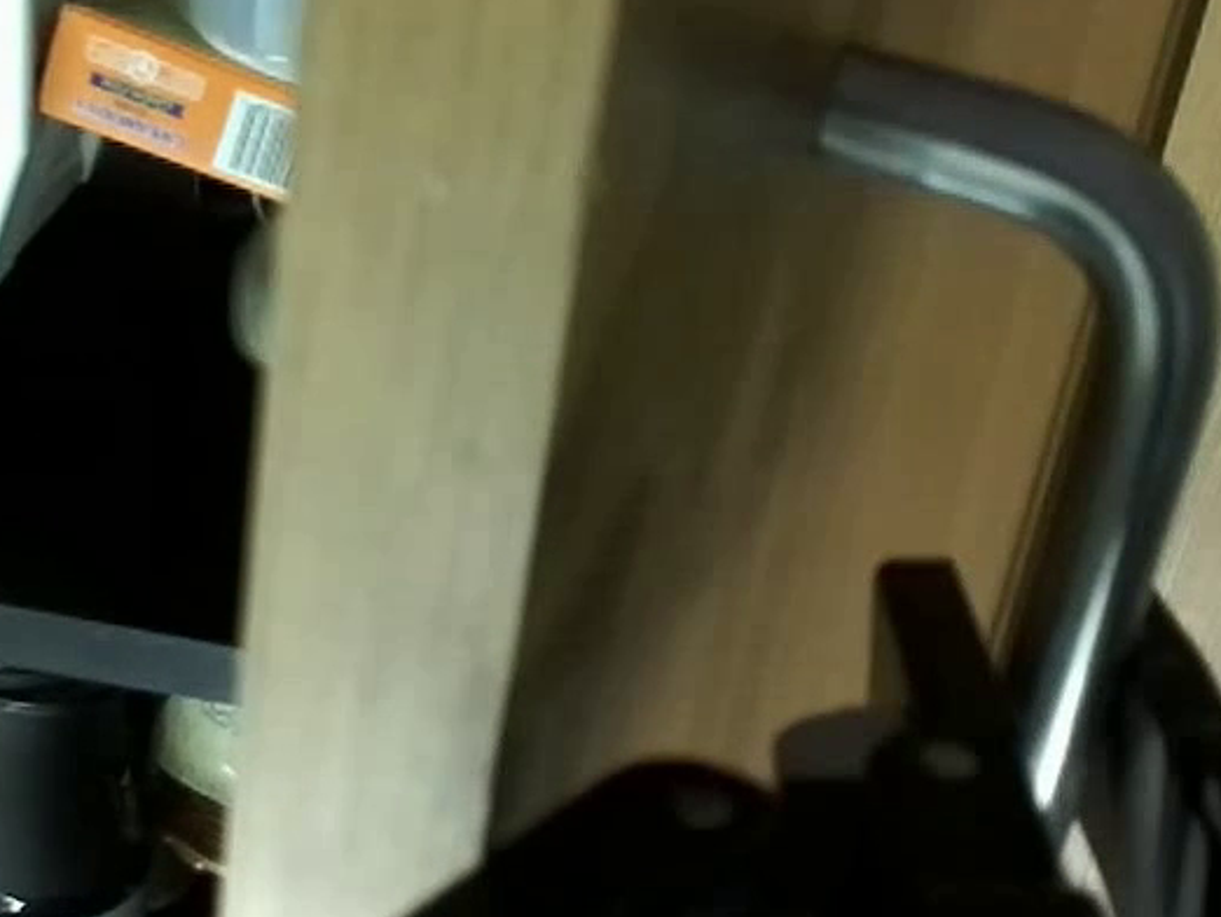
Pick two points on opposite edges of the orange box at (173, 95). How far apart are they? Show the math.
True size ≈ 4.1 cm
Endpoints: (153, 154), (194, 40)
Size in pixels = √((194 - 153)² + (154 - 40)²) = 121 px
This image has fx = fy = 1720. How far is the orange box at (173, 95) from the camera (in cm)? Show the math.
Distance from the camera = focal length × true size / size in pixels = 1720 × 4.1 / 121 = 58.3 cm
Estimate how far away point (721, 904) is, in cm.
11.2
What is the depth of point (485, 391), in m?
0.11
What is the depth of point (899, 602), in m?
0.16
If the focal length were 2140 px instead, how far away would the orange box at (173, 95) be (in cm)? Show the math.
Distance from the camera = focal length × true size / size in pixels = 2140 × 4.1 / 121 = 72.5 cm
